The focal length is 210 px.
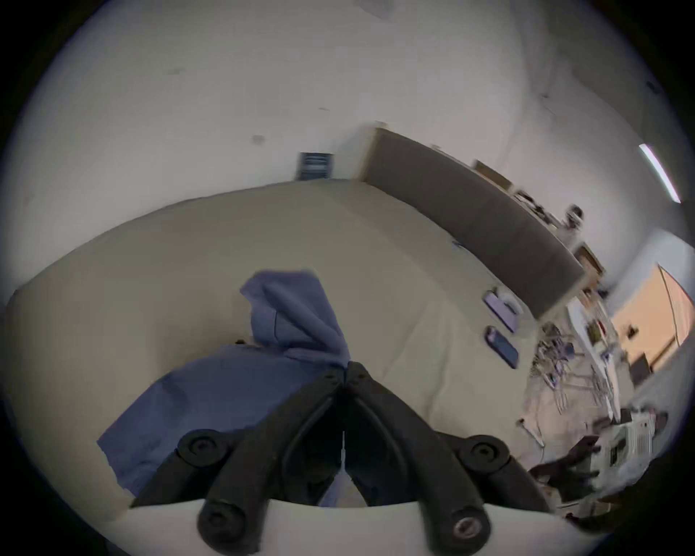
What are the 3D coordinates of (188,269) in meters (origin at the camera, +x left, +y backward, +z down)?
(0.348, -0.360, -0.021)

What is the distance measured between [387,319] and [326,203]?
493mm

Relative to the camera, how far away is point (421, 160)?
2.463 feet

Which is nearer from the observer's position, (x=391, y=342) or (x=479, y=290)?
(x=391, y=342)

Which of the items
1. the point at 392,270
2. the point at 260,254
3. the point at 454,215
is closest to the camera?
the point at 260,254

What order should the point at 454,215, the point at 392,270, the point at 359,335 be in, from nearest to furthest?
1. the point at 359,335
2. the point at 392,270
3. the point at 454,215

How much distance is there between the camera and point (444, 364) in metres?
0.384

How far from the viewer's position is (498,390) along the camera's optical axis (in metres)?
0.373

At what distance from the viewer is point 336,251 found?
1.751ft

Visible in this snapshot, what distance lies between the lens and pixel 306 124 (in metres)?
0.679

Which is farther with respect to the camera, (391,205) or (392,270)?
(391,205)

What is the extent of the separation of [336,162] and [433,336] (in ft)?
2.976

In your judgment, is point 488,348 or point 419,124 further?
point 419,124

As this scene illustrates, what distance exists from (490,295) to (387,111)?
102.8cm

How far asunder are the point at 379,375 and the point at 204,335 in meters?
0.310

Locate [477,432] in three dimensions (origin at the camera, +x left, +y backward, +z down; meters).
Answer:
(-0.266, -0.286, 0.314)

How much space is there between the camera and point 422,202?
800 mm

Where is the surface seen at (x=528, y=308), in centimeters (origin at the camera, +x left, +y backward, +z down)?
(-70.6, -59.4, 11.6)

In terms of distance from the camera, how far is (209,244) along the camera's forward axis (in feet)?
1.403

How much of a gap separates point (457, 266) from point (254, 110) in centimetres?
90.1

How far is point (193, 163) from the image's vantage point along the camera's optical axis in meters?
0.487

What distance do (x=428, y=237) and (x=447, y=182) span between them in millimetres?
255

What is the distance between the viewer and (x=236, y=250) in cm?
44.1
